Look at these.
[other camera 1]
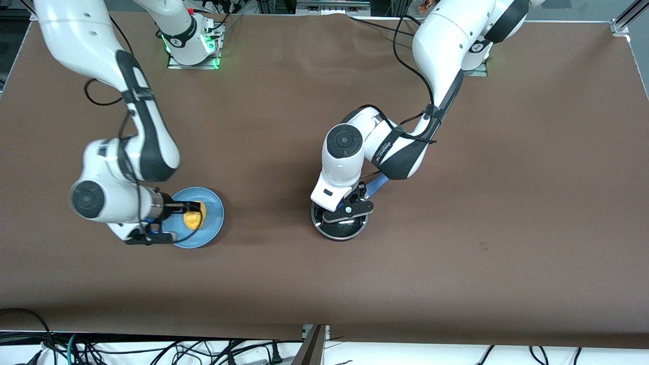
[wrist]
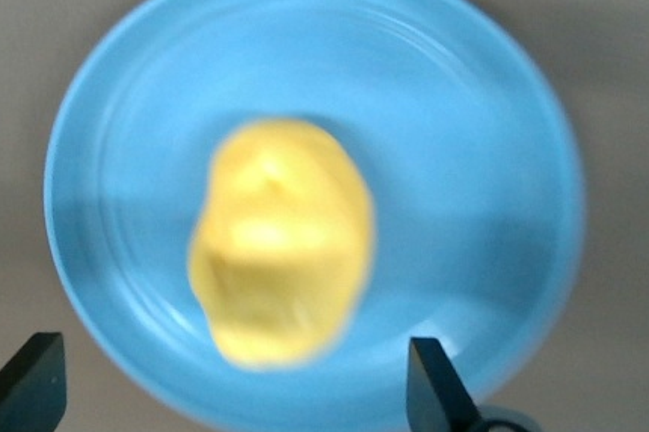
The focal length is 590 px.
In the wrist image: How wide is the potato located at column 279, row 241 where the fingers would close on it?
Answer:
6.4 cm
